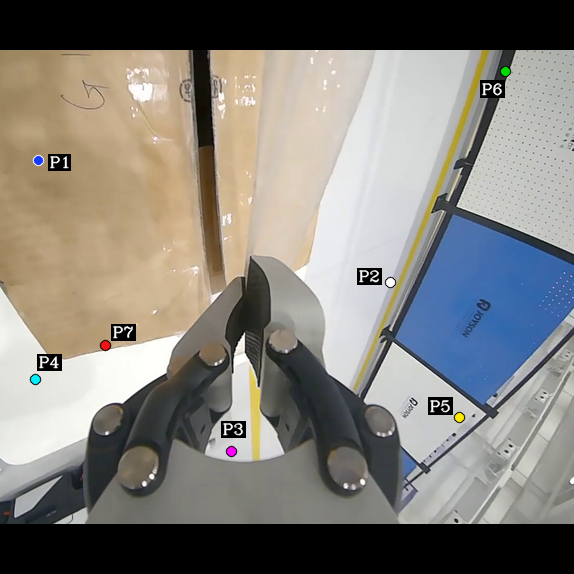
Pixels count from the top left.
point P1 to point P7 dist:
0.13 metres.
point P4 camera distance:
0.34 metres.
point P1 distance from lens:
0.11 metres.
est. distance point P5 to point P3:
2.07 metres.
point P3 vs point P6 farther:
Point P3.
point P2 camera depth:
2.47 metres.
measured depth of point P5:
2.75 metres.
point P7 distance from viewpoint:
0.19 metres.
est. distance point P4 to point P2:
2.45 metres.
